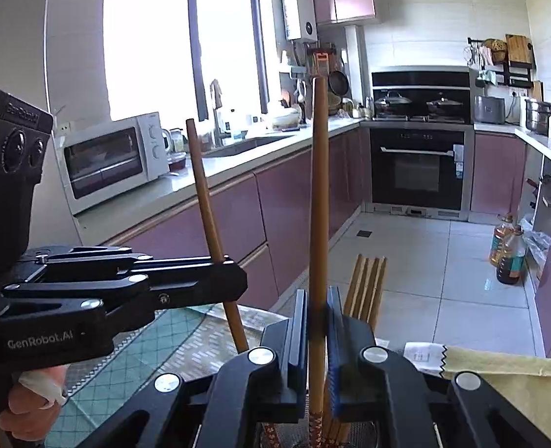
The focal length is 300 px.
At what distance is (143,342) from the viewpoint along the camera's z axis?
402 millimetres

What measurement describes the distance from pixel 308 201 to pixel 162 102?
101.7 centimetres

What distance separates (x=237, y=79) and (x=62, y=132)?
1.449 m

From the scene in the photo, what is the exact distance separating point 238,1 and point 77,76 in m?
1.555

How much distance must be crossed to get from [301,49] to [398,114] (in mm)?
1032

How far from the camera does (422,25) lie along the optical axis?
202.1 cm

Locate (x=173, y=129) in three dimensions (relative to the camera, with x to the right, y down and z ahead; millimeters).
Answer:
(-568, -509, 1527)

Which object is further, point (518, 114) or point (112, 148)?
point (518, 114)

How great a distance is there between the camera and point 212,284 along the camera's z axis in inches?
5.12

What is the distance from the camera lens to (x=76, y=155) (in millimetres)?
761

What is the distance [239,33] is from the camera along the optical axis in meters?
1.990

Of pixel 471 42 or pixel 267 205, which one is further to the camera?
pixel 471 42

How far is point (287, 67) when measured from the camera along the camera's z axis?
216.9 cm

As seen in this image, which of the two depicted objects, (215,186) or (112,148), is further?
(215,186)

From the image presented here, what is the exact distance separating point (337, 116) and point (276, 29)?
0.954 m

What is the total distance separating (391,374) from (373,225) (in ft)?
7.567

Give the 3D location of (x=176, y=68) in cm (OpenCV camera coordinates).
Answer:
(-61.5, -91.8, 156.2)

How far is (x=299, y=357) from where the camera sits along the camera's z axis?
0.266ft

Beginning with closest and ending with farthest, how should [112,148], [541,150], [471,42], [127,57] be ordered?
1. [112,148]
2. [541,150]
3. [127,57]
4. [471,42]

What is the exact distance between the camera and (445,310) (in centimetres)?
128.0

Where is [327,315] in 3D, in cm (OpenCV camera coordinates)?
(1.8, 3.3, 10.3)

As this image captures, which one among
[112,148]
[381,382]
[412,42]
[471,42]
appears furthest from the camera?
[412,42]

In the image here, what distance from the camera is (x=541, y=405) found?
175 millimetres
